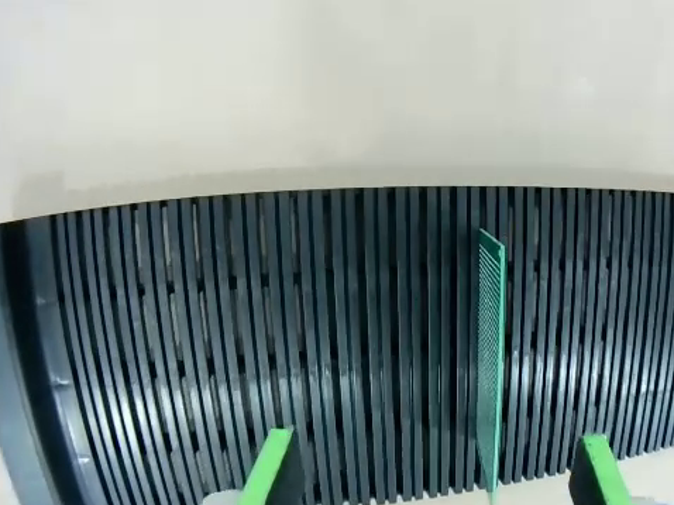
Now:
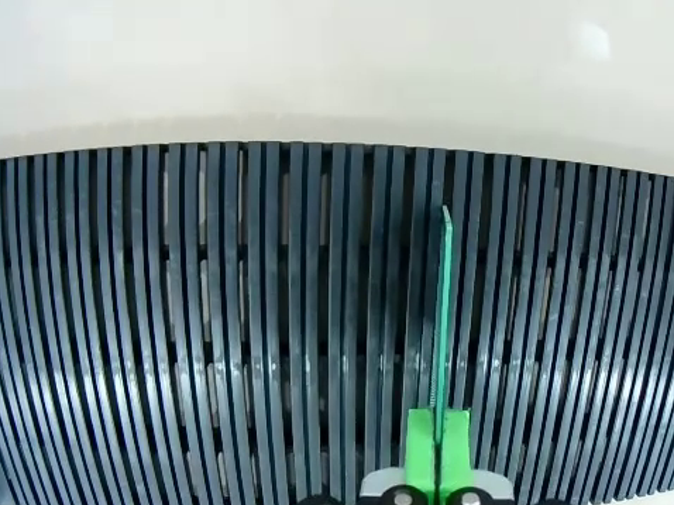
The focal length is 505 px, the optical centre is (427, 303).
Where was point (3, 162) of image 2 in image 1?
[105, 210]
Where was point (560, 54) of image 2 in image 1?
[555, 102]
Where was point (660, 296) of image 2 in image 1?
[647, 286]
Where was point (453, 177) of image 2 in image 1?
[486, 207]
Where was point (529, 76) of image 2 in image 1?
[533, 123]
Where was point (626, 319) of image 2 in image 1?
[622, 306]
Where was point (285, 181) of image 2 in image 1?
[360, 218]
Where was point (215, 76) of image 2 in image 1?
[288, 135]
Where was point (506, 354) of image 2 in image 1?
[533, 342]
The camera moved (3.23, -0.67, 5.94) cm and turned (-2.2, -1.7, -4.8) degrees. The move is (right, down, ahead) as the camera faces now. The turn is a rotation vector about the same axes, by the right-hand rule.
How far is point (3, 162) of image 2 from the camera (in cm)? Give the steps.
Same point in image 1: (105, 210)
Lens distortion: too large to triangulate
Depth by eye ≈ 15.3 cm
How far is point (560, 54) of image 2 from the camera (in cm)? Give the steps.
Same point in image 1: (555, 102)
Lens distortion: too large to triangulate
Depth by eye ≈ 20.8 cm
